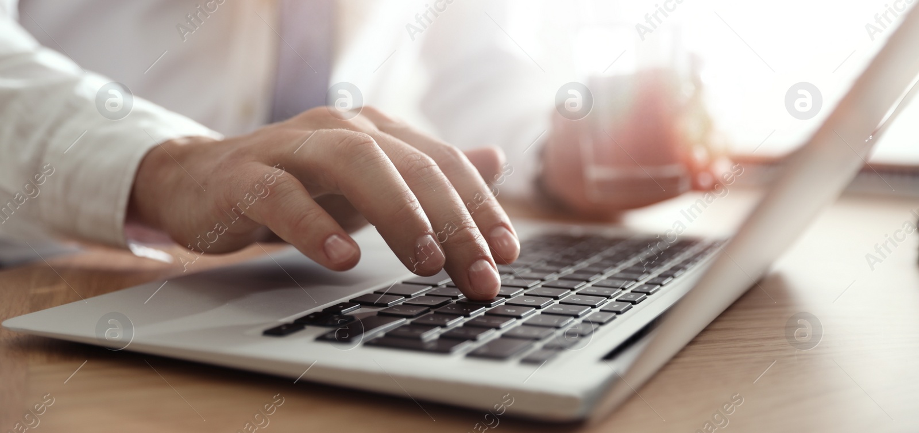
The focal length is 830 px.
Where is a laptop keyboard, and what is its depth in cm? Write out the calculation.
Position in the image: (520, 308)
Edge pixels: (266, 334), (711, 245)
Size in pixels = √((711 − 266)² + (334 − 245)²) = 454 px
Real size ≈ 20.5 cm
Depth = focal length × real size ÷ size in pixels = 830 × 20.5 ÷ 454 = 37.5 cm
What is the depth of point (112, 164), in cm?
50.6
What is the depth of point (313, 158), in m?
0.428
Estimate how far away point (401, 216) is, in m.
0.400
